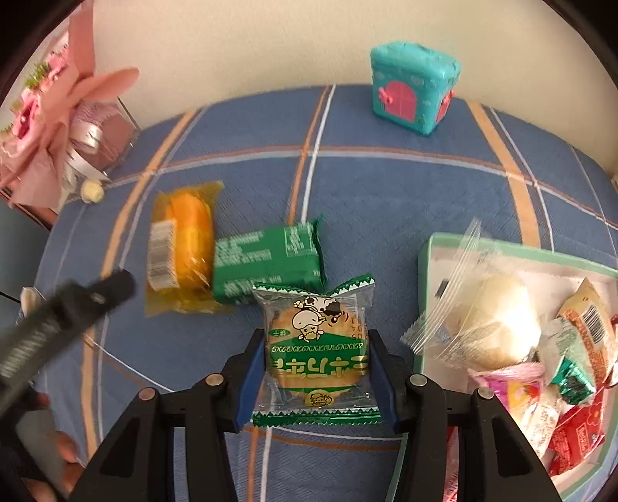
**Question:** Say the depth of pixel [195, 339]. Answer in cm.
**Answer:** Its depth is about 16.0 centimetres.

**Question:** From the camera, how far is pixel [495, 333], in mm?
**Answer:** 88 millimetres, roughly.

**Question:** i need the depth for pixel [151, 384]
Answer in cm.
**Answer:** About 15.2 centimetres from the camera.

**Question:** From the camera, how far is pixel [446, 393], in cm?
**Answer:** I'd estimate 7.2 centimetres.

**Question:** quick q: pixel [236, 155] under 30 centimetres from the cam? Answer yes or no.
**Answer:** Yes

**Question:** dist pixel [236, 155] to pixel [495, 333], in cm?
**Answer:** It comes to 26.0 centimetres.

